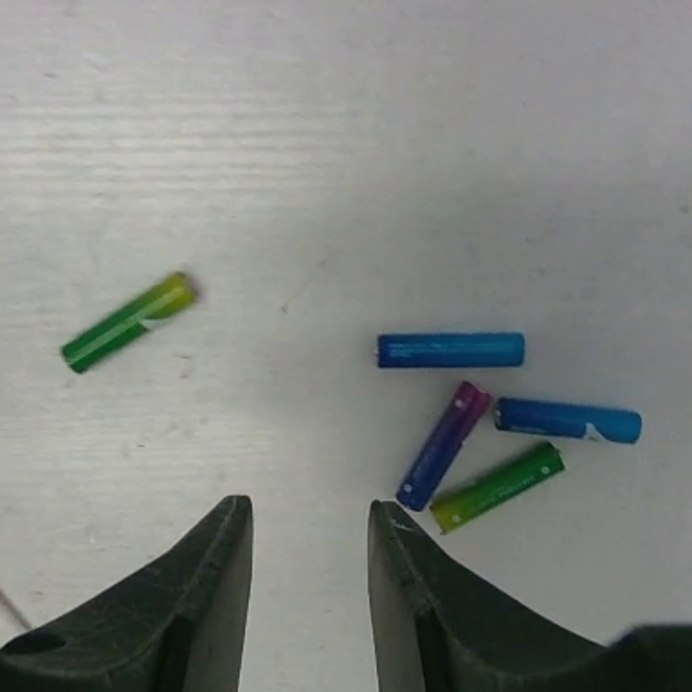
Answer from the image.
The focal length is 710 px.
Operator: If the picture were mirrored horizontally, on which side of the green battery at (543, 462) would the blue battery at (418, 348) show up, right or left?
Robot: right
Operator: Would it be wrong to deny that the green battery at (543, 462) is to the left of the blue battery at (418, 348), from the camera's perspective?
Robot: no
